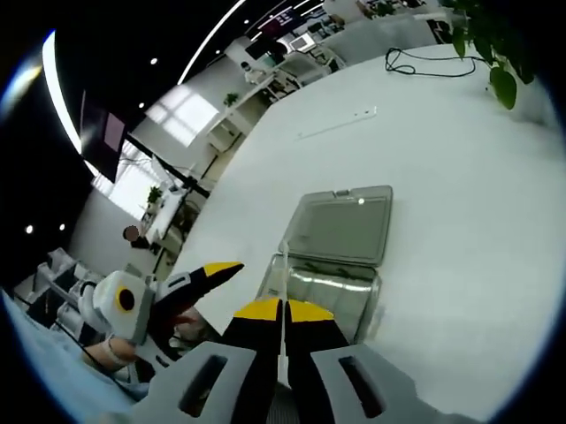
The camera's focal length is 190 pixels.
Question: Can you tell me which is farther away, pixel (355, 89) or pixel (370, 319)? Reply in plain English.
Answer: Between pixel (355, 89) and pixel (370, 319), the greater distance from the camera belongs to pixel (355, 89).

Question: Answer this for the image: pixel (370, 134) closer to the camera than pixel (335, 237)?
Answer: no

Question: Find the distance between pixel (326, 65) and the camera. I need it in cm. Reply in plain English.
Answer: Pixel (326, 65) is at a depth of 145.3 centimeters.

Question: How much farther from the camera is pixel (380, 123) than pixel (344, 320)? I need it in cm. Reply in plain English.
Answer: With pixel (344, 320) set to zero depth, pixel (380, 123) sits at 14.2 centimeters.

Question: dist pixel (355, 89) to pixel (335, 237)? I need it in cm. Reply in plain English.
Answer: A straight line from pixel (355, 89) to pixel (335, 237) would be 56.1 centimeters long.

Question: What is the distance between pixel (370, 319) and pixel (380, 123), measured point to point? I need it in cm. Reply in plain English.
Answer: The segment joining pixel (370, 319) and pixel (380, 123) has a length of 38.9 centimeters.

